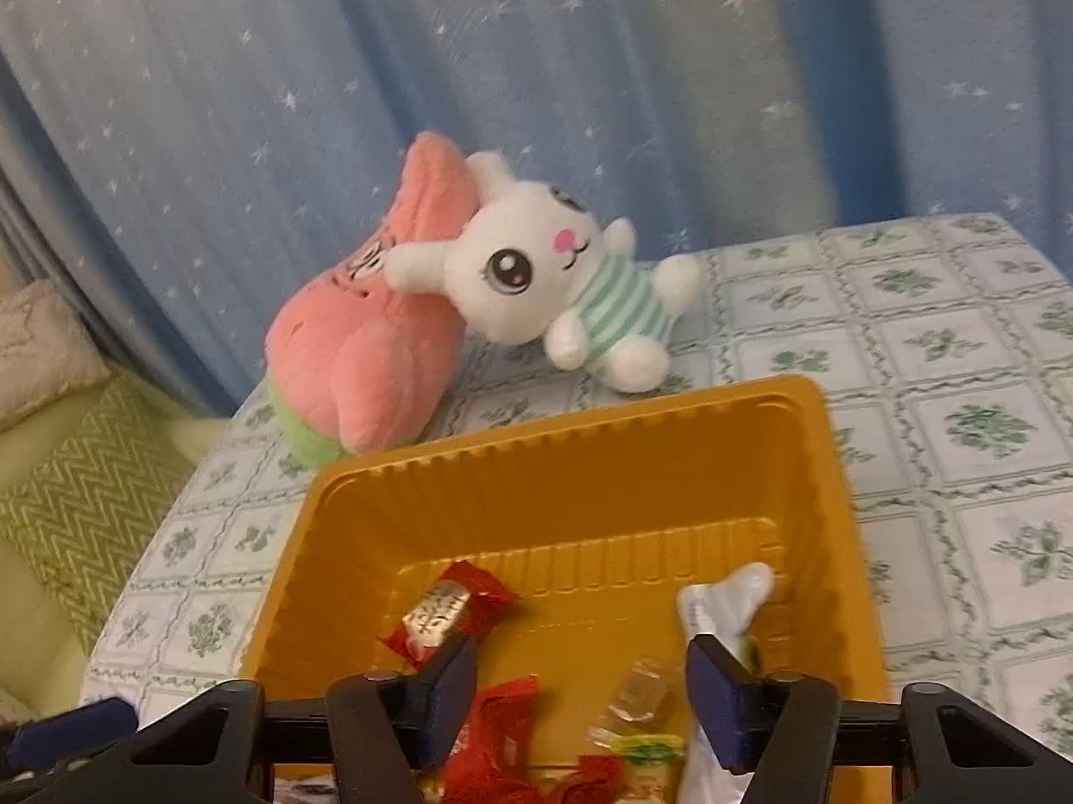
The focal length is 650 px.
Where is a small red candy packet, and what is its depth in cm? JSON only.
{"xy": [464, 599], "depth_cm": 30.3}
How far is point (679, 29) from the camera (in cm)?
44.0
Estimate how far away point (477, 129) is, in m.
0.616
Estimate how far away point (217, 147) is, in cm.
72.0
